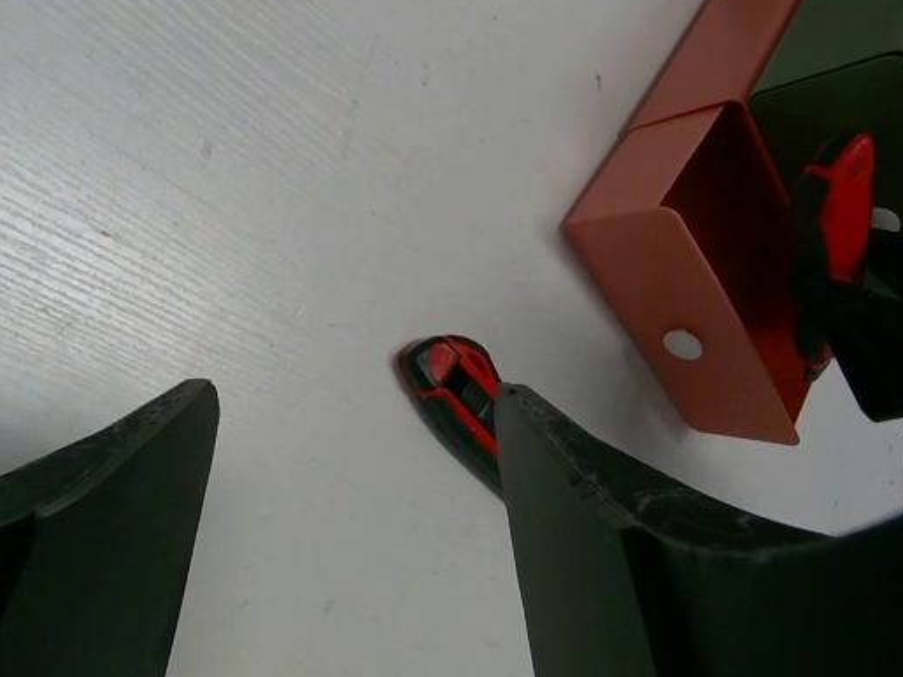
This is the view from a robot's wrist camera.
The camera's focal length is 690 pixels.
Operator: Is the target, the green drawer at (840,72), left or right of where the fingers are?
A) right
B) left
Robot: A
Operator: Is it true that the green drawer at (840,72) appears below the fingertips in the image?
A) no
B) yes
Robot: A
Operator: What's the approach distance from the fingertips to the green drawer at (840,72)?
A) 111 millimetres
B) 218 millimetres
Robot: B
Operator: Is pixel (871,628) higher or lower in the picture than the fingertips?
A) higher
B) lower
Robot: B
